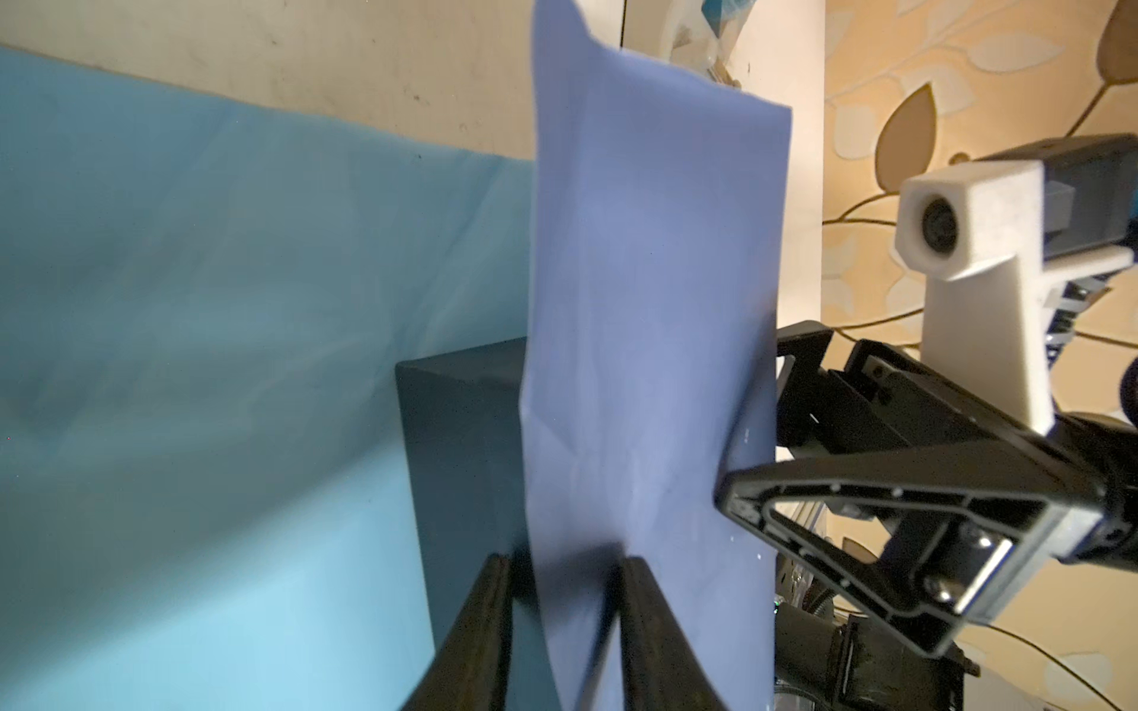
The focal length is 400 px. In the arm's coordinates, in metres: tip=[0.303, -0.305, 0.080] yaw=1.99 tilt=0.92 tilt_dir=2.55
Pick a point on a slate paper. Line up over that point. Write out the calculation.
Slate paper: at (661, 151)
Going straight down, the gripper lands at: (567, 578)
Offset right in the image ≈ 0.008 m
Offset up in the image ≈ 0.091 m
Image right, in the arm's axes = (cos(yaw), sin(yaw)) = (cos(1.99), sin(1.99)) = (-0.407, 0.913)
Image up, in the arm's axes = (-sin(yaw), cos(yaw)) = (-0.913, -0.407)
Move = offset right × image right + offset up × image up = 0.008 × (-0.407, 0.913) + 0.091 × (-0.913, -0.407) = (-0.086, -0.030) m
New position = tip + move = (0.303, -0.305) + (-0.086, -0.030) = (0.217, -0.335) m
Distance to move = √((-0.086)² + (-0.030)²) = 0.091 m
Lined up already (within 0.02 m)? 0.091 ≥ 0.02, so no
